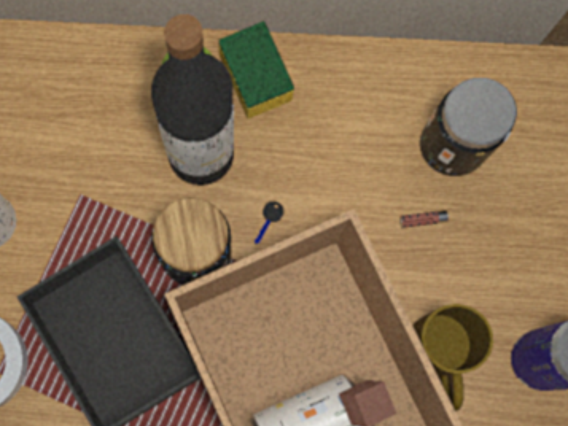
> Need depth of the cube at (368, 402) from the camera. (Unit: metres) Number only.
0.758
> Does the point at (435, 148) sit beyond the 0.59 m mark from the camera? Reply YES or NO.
YES.
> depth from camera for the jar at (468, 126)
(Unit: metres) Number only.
0.838
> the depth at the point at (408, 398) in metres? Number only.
0.871
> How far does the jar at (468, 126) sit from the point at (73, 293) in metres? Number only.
0.450
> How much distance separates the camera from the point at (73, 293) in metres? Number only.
0.877
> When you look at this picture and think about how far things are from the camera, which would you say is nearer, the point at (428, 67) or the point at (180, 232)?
point at (180, 232)
